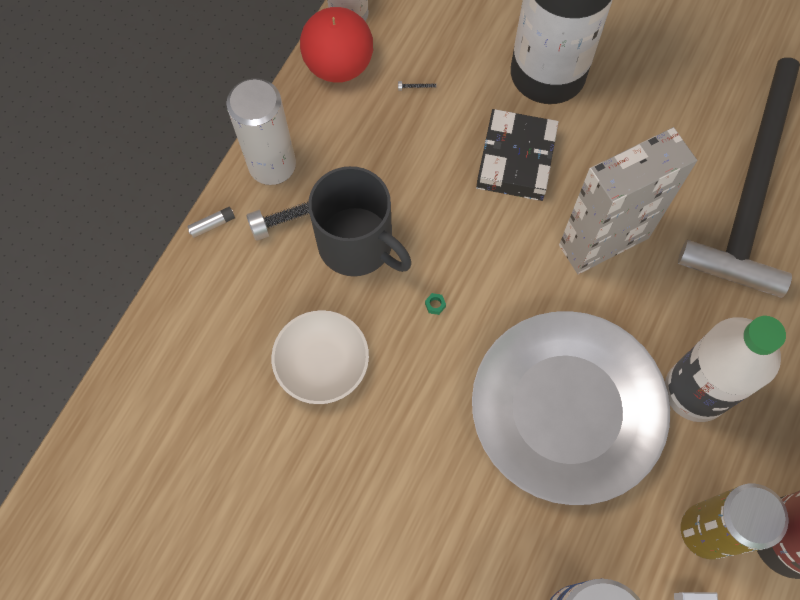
I need the actual distance from the box at (517, 155) to the bolt at (273, 219), not the on-screen one. Give it in inches. Just the number. 10.6
Tell me the distance from the viewpoint to the box at (517, 155). Give it in inches. Just the number. 38.5
what depth is the mug at (354, 215) at
Give it in inches. Just the number. 38.7
